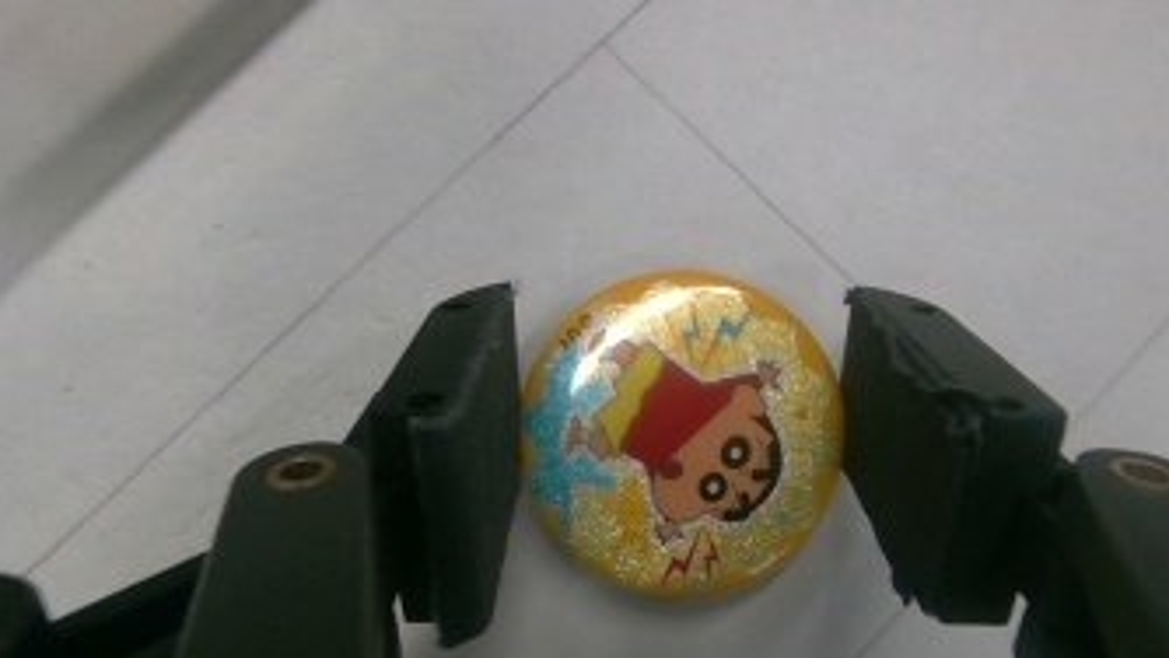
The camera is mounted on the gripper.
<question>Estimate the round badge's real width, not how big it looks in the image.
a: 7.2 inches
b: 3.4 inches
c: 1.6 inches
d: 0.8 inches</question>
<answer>c</answer>
